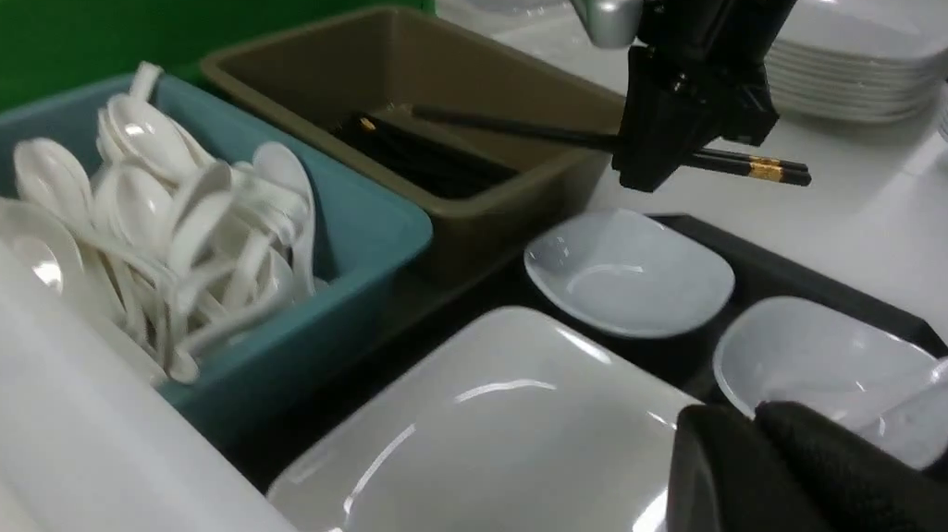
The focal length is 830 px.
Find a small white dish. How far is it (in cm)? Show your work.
Location: (635, 280)
Edges: (543, 235), (712, 316)
Apparent size = √((712 − 543)² + (316 − 235)²) = 187 px
Physical size ≈ 13.0 cm
Depth = focal length × physical size ÷ apparent size = 830 × 13.0 ÷ 187 = 57.7 cm
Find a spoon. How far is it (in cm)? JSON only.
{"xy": [854, 407], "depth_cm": 49.8}
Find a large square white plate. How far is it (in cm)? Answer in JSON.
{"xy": [487, 477], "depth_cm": 45.8}
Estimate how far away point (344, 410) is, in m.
0.50
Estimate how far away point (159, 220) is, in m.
0.50
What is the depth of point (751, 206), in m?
0.72
